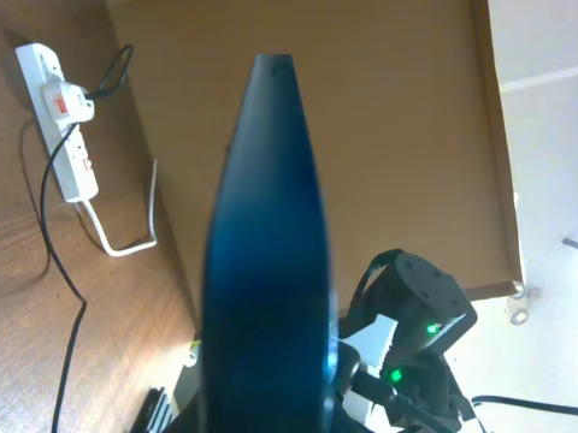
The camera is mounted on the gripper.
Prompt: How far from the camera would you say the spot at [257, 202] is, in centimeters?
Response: approx. 6.4 cm

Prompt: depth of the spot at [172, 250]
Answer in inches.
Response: approx. 35.8 in

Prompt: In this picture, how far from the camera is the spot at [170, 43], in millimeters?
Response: approx. 876 mm

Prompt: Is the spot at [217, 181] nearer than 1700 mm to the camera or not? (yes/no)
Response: yes

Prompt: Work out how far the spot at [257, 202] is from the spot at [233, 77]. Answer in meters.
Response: approx. 0.877 m

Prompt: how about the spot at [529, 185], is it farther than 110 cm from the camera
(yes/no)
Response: yes

